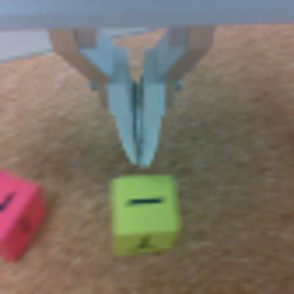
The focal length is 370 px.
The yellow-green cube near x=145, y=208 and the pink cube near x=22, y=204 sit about 6 centimeters from each other.
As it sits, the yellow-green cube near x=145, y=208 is 4 centimeters tall.
